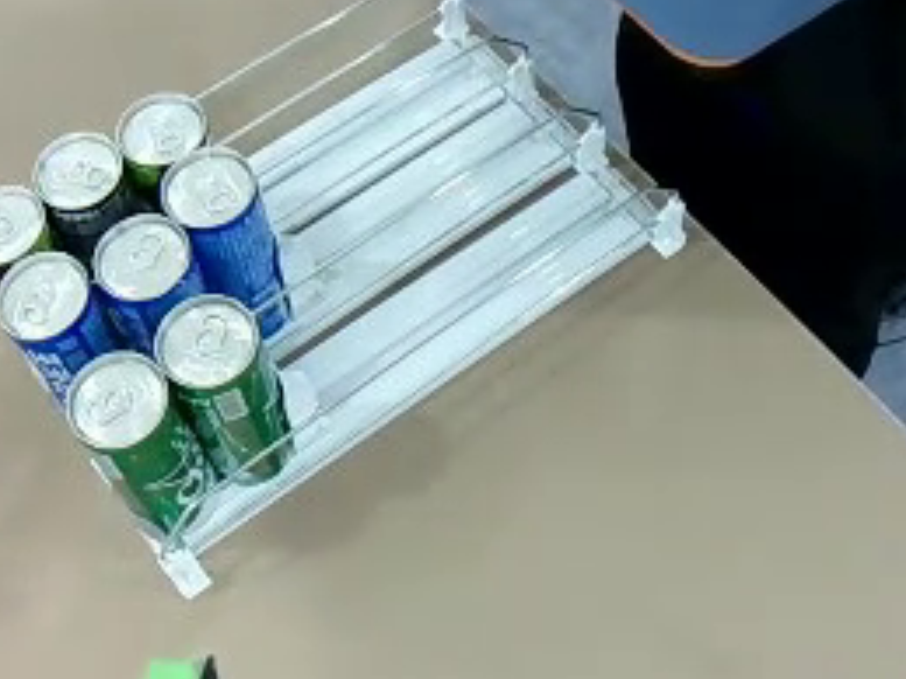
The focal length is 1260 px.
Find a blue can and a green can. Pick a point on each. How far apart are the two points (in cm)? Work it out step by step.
Blue can: pixel (47, 306), depth ≈ 60.8 cm
Green can: pixel (211, 351), depth ≈ 60.1 cm
Gap in the image plane ≈ 9.4 cm
Depth gap = 60.8 − 60.1 = 0.7 cm
Straight-line distance = √(gap in the image plane² + depth gap²) = √(9.4² + 0.7²) = 9.4 cm
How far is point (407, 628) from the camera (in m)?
0.68
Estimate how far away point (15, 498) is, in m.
0.71
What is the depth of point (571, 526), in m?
0.71
